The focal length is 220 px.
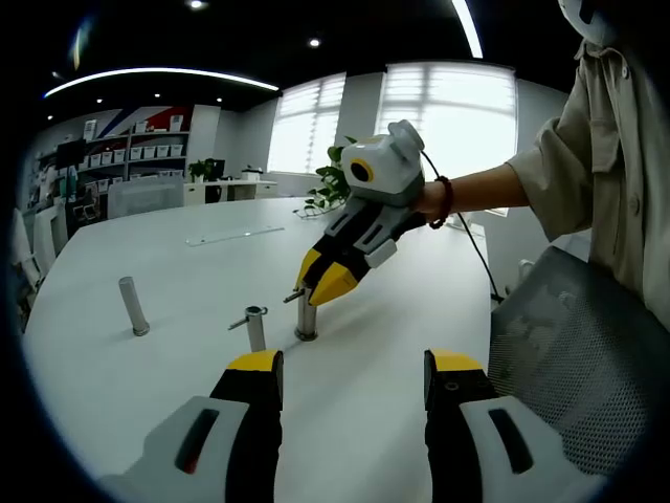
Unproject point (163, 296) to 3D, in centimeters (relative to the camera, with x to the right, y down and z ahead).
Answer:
(-26.5, 5.8, 22.8)

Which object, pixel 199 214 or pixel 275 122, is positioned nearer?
pixel 199 214

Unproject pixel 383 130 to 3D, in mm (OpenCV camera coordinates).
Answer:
(427, -1599, 2498)

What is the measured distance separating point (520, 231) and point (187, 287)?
2.573 metres

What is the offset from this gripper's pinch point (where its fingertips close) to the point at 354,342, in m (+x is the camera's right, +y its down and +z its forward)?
(0.001, 0.038, 0.119)

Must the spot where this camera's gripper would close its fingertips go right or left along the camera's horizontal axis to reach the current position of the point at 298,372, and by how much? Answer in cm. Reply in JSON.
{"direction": "left", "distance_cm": 5.1}

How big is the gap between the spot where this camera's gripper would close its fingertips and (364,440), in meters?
0.080

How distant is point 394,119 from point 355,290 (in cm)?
275.0

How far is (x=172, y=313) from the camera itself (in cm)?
20.3

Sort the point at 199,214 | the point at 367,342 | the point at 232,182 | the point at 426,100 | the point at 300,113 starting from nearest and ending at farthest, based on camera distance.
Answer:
1. the point at 367,342
2. the point at 199,214
3. the point at 426,100
4. the point at 232,182
5. the point at 300,113

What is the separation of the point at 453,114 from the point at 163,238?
274.8 centimetres

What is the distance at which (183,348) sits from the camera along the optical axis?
0.540 feet

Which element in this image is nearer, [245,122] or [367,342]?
[367,342]

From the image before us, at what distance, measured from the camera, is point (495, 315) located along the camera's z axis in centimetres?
31.1

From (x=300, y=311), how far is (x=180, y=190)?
1.037m

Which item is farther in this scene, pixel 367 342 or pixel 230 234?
pixel 230 234

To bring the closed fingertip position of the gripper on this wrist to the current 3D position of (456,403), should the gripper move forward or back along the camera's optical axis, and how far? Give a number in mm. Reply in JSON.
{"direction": "back", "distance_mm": 57}

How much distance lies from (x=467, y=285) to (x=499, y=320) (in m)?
0.141

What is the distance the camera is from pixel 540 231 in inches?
65.53

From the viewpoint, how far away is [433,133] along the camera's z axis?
2.152m

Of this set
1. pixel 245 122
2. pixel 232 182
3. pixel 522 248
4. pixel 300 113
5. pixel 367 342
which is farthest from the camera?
pixel 245 122

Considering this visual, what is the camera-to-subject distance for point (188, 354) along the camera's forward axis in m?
0.160

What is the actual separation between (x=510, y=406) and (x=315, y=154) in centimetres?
364.5

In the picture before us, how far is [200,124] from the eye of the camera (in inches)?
139.51

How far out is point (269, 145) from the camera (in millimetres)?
3809

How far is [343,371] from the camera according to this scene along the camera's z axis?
0.191 meters

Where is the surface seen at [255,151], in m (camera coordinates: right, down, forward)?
(-2.021, -2.229, 4.074)
